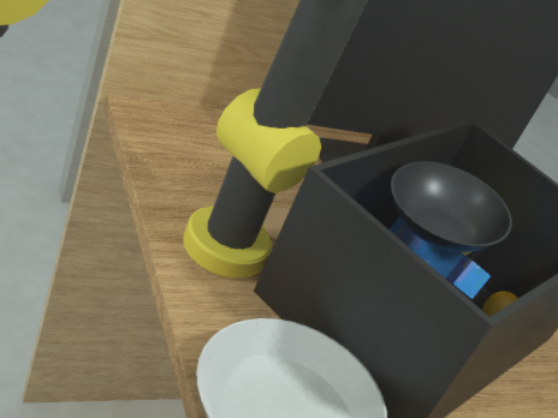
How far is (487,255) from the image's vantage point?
4.542ft

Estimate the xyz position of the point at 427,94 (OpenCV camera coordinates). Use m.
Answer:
(0.253, -0.195, 1.474)

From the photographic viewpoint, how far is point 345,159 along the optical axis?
1124mm

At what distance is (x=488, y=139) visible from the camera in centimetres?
133.8

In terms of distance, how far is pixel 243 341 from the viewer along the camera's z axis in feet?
3.55

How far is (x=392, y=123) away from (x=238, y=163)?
44.6 cm

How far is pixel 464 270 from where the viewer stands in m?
1.14

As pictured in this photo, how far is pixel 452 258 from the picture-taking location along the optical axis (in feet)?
3.83

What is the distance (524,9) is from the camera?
141.3 centimetres

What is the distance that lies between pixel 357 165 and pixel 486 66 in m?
0.45

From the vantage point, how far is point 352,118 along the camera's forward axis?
57.65 inches

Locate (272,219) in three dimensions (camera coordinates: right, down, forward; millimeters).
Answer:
(-10, 16, 1344)

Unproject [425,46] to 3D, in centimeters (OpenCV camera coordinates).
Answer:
(23.7, -26.4, 140.7)

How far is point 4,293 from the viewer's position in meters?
2.17
